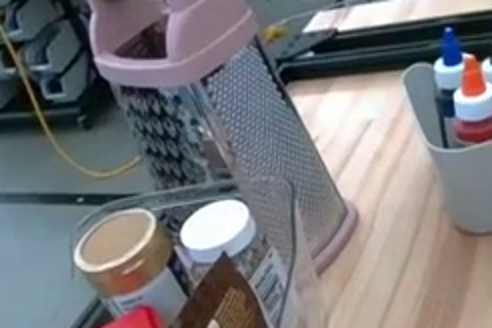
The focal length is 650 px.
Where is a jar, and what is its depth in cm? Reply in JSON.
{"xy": [127, 245], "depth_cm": 40.3}
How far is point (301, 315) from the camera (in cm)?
41.9
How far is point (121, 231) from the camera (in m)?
0.414
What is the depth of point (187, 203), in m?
0.443
